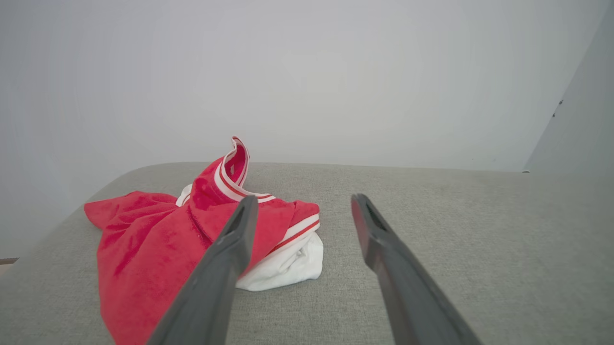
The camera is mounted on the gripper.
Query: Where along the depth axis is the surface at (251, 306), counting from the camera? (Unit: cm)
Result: 21.3
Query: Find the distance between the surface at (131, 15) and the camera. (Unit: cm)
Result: 46.2
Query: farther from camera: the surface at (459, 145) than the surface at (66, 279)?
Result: yes
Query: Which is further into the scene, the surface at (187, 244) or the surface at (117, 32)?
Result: surface at (117, 32)
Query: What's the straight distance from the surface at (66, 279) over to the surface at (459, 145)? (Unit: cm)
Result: 79.8
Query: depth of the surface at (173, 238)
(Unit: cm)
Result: 20.8
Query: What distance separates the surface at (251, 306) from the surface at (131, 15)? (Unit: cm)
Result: 58.3
